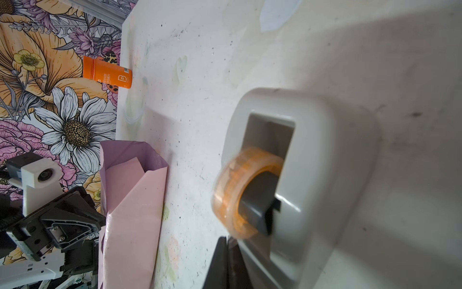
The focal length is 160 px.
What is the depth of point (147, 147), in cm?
34.7
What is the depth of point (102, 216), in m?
0.263
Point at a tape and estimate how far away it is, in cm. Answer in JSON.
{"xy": [254, 160], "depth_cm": 6.9}
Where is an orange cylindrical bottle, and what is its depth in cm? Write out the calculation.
Location: (106, 72)
Edges: (104, 82), (109, 63)
Span in the image = √((109 − 104)² + (82 − 63)²) = 20 px
True span ≈ 5.2 cm
Distance = focal length × true span / span in the image = 160 × 5.2 / 20 = 41.6 cm
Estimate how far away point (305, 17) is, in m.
0.103
